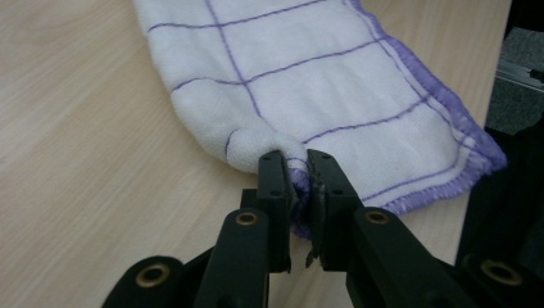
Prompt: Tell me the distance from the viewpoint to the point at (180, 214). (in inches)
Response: 4.7 inches

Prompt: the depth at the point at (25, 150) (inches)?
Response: 5.2 inches

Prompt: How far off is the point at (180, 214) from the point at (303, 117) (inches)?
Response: 2.7 inches

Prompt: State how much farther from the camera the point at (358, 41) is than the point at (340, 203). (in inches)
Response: 3.6 inches

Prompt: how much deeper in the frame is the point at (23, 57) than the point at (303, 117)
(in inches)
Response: 1.3 inches

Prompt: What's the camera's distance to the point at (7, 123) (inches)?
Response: 5.4 inches

